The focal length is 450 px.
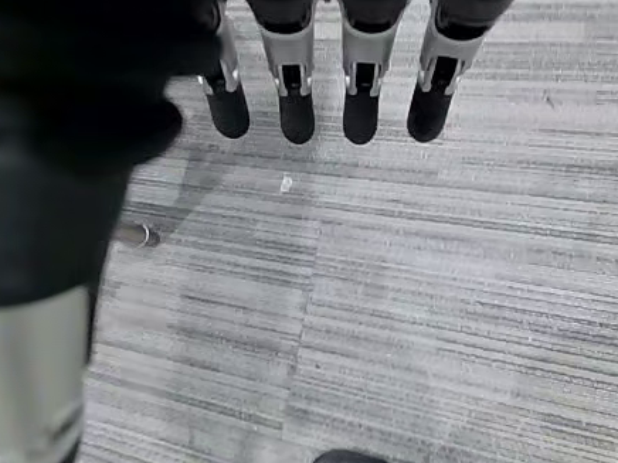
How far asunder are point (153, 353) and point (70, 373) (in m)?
0.643

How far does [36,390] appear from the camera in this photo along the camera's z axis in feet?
0.239

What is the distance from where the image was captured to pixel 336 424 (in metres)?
0.582

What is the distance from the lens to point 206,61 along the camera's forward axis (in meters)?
0.071

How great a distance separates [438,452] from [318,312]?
22.4 cm

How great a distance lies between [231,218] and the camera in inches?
26.98

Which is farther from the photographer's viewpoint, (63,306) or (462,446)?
(462,446)

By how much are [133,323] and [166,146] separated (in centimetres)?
68.3

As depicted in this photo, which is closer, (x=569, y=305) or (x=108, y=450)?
(x=569, y=305)

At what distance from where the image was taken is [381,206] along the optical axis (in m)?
0.628

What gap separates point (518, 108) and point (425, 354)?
359 mm

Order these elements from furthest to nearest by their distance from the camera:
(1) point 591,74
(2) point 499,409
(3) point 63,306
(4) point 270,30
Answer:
(1) point 591,74 → (2) point 499,409 → (4) point 270,30 → (3) point 63,306

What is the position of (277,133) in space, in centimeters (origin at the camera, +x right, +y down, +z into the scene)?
(-5.0, -15.4, 69.7)

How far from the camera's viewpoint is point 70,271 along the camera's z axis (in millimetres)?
69

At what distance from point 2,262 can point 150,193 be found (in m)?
0.708

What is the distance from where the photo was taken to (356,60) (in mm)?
165

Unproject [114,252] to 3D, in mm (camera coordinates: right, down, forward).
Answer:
(-310, 33, 730)

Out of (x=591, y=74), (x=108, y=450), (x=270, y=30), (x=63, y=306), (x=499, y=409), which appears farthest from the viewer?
(x=108, y=450)

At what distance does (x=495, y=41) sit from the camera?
63.4 centimetres

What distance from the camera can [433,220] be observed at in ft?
1.985

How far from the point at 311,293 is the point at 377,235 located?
12.4cm

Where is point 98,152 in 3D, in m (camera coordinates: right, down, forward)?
(-0.029, -0.011, 0.062)

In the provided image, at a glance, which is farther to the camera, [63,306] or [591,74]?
[591,74]
